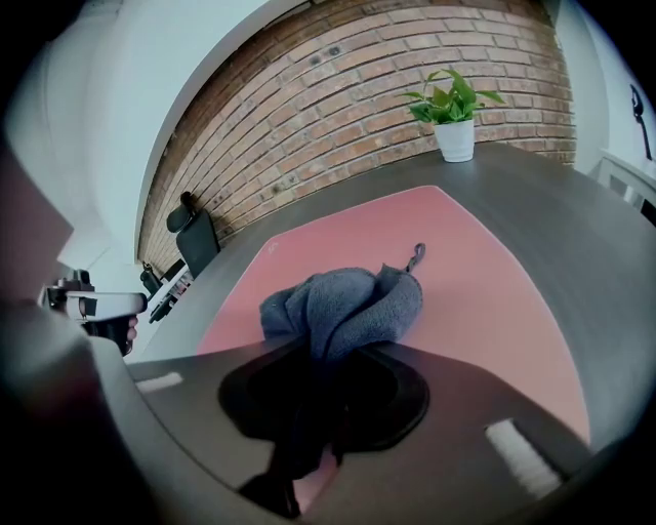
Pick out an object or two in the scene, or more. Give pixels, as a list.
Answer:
- potted plant [451, 115]

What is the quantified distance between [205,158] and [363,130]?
0.75 meters

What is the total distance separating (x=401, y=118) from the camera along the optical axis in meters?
0.38

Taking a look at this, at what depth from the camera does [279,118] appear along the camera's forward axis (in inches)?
17.47

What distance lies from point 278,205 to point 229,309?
0.57 m

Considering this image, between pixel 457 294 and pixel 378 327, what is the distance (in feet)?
0.25

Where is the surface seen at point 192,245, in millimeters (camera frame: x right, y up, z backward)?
(-869, 67, -805)

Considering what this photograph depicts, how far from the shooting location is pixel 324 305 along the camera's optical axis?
9.9cm

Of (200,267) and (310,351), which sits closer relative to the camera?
(310,351)

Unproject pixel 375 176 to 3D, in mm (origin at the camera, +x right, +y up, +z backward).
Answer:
(142, 236, -422)

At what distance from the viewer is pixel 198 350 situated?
18.2 cm

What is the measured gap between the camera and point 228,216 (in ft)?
2.61

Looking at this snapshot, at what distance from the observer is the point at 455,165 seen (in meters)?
0.27

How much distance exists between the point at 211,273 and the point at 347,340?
1.794 ft

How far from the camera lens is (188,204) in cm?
68.4

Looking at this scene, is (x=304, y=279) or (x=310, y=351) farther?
(x=304, y=279)

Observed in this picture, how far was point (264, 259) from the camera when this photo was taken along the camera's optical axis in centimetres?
31.0

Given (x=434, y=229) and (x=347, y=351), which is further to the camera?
(x=434, y=229)
